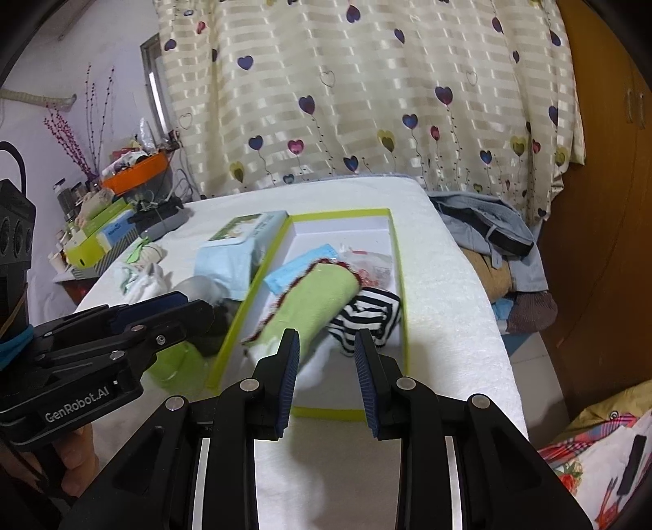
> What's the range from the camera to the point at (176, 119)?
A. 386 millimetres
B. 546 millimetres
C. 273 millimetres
B
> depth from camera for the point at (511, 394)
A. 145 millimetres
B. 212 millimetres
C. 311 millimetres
A
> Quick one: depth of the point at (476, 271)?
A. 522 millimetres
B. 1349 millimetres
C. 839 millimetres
A
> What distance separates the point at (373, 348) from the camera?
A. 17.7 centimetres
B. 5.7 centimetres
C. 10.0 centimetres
C
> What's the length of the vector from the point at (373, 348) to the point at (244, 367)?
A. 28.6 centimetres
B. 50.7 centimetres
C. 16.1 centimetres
C
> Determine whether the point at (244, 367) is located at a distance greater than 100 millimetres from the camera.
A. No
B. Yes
B
